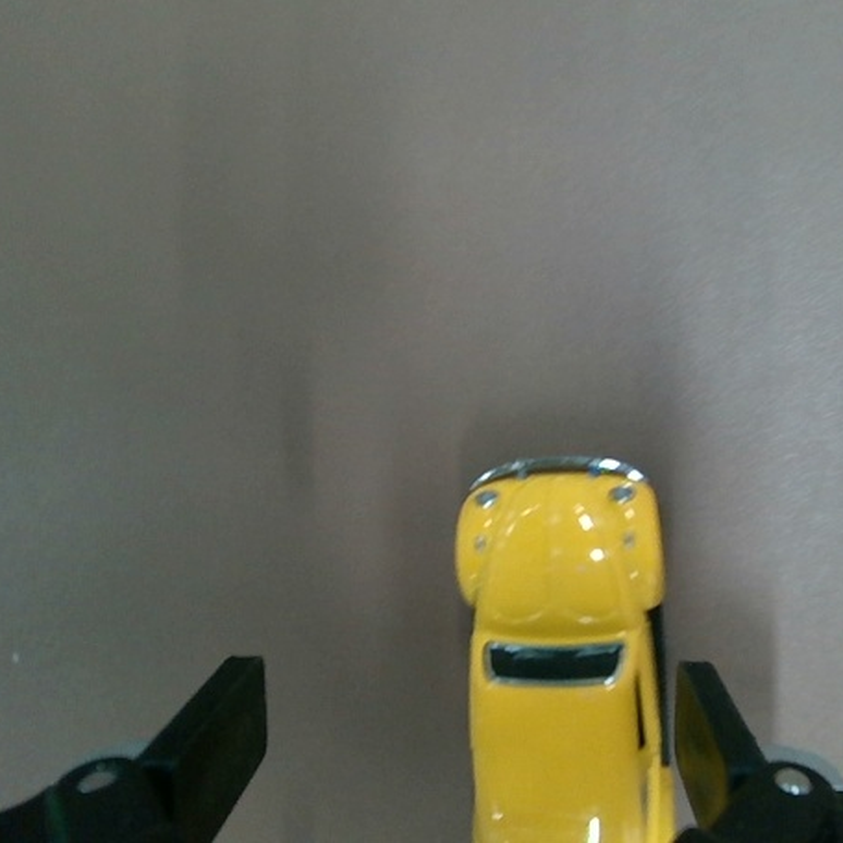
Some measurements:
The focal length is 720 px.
Q: Which side of the fingers is the car at (x=561, y=660) on, and how far over? I need it in centimetres. Answer in a sentence.
A: The arm's lateral step to align the jaws with the car at (x=561, y=660) is 1.9 cm to the right.
